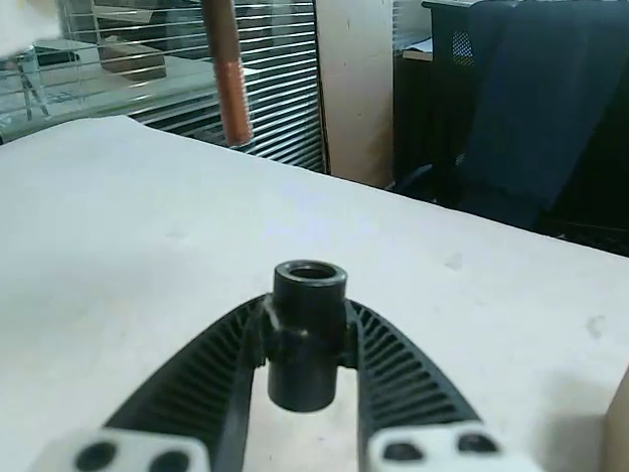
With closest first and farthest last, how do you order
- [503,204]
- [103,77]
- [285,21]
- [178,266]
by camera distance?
[178,266] < [503,204] < [103,77] < [285,21]

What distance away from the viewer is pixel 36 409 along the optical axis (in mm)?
249

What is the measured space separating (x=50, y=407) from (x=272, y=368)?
19.3cm

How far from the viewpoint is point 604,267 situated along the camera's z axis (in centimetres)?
36.9

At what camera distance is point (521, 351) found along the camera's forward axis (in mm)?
287

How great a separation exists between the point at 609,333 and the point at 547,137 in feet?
0.638

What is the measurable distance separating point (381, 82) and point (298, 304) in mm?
1239

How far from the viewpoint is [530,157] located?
16.86 inches

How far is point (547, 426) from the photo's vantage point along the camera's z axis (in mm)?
241

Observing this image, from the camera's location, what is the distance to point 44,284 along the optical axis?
342 millimetres

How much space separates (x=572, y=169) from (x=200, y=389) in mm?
436

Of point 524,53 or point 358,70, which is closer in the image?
point 524,53

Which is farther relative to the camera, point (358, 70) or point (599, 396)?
point (358, 70)

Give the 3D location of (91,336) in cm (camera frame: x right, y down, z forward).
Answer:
(-14.3, 6.5, 29.7)

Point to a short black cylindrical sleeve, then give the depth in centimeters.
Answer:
(307, 325), 11.5 centimeters

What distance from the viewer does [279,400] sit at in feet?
0.399

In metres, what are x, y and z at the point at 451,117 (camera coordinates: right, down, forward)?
(0.172, -0.149, 0.569)

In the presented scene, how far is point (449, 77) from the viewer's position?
1.777 feet
